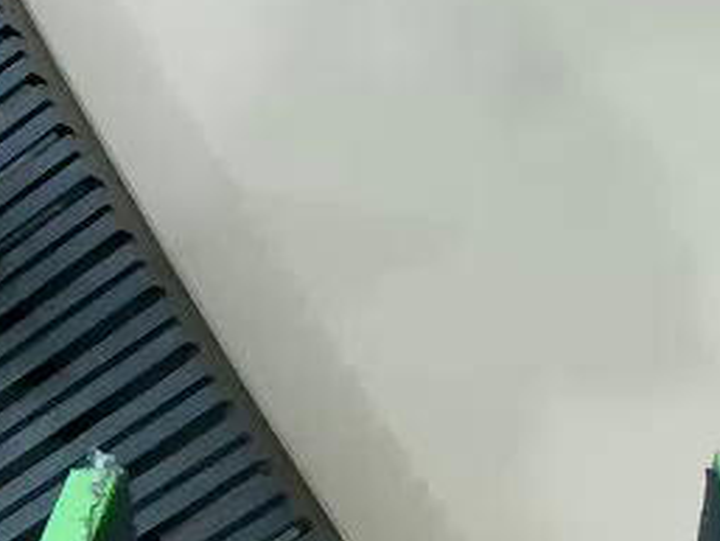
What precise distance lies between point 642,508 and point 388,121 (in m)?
0.11

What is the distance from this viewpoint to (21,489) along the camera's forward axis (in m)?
0.24

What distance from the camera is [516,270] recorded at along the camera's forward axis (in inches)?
9.59

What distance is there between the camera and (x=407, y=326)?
0.810 ft

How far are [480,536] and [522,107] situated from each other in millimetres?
106

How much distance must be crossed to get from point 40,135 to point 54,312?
0.146 feet

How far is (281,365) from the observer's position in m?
0.25

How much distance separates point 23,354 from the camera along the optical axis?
9.46 inches

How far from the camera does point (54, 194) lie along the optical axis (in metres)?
0.24

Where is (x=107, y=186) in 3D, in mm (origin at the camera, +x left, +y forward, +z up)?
(63, 248, 20)

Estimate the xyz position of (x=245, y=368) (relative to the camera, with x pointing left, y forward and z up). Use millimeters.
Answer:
(29, 253, -25)

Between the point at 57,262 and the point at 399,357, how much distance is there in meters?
0.09

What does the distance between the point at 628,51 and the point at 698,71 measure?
0.02 metres

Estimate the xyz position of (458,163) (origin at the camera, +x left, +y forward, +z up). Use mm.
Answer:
(-24, 247, 26)

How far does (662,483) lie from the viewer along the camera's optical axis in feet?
0.77

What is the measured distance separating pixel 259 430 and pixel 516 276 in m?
0.07

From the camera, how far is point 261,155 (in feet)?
0.84

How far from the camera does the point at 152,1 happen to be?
10.35 inches
